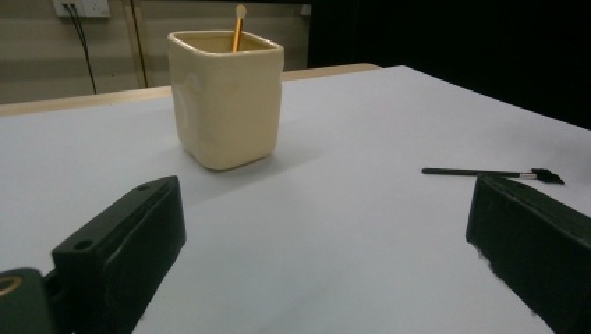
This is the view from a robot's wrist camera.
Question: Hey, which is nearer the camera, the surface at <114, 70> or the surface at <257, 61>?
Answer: The surface at <257, 61>.

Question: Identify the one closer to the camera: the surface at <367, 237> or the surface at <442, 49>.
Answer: The surface at <367, 237>.

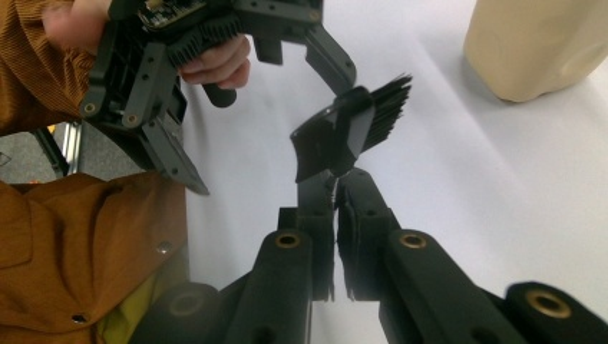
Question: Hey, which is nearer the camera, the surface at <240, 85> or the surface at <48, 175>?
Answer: The surface at <240, 85>.

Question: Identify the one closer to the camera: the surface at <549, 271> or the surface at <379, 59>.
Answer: The surface at <549, 271>.

